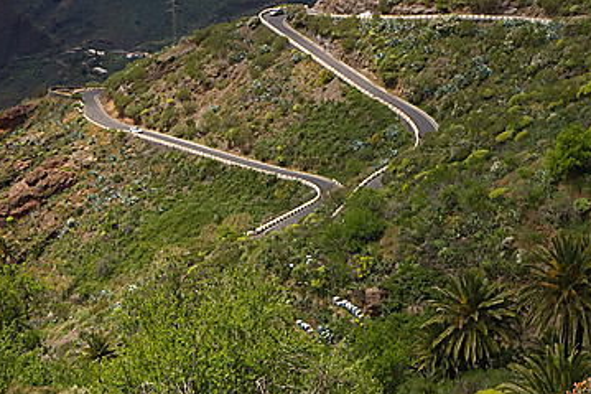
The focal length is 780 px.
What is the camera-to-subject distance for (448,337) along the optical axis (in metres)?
23.7

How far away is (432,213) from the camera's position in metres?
32.2

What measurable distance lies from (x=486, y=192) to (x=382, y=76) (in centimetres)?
2448

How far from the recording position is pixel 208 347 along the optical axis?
14547 mm

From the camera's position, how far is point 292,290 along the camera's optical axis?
96.5 feet

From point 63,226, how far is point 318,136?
1838 centimetres

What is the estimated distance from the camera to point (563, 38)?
48665 mm

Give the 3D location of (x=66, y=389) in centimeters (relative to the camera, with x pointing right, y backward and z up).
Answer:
(-518, -1865, -439)

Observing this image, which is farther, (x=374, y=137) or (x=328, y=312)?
(x=374, y=137)

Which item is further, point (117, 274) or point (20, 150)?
point (20, 150)

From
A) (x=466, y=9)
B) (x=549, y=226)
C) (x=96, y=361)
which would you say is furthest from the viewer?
(x=466, y=9)

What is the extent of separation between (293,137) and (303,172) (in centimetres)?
411

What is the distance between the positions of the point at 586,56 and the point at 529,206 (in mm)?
20046

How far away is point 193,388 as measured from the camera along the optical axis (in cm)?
1357

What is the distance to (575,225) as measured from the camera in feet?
90.5

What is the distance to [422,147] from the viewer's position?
42511mm

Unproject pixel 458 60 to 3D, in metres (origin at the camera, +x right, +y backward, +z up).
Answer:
(11.14, -52.14, 9.31)

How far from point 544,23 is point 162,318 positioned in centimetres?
4217

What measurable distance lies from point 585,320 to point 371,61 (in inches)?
1515

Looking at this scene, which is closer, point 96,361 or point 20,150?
point 96,361

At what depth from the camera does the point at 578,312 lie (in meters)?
21.4

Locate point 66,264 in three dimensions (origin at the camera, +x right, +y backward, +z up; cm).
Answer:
(-1404, -5012, -413)

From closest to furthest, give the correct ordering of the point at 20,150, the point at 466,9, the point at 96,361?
the point at 96,361 → the point at 466,9 → the point at 20,150
